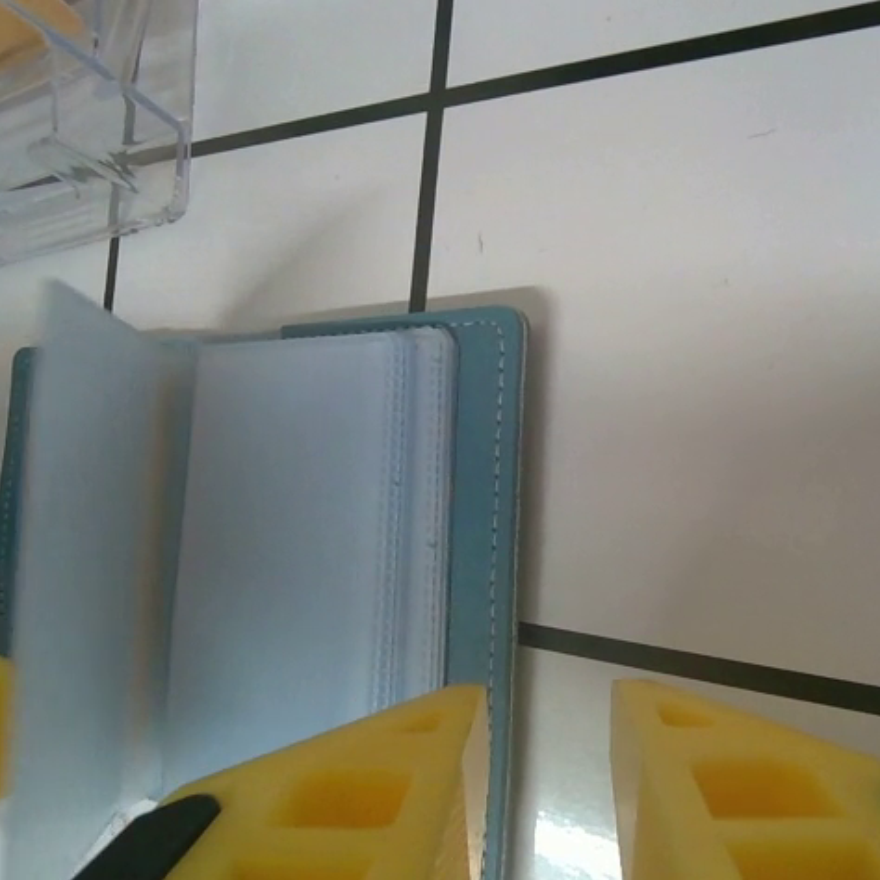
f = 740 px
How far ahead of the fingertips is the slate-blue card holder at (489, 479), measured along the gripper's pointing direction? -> 3.8 cm
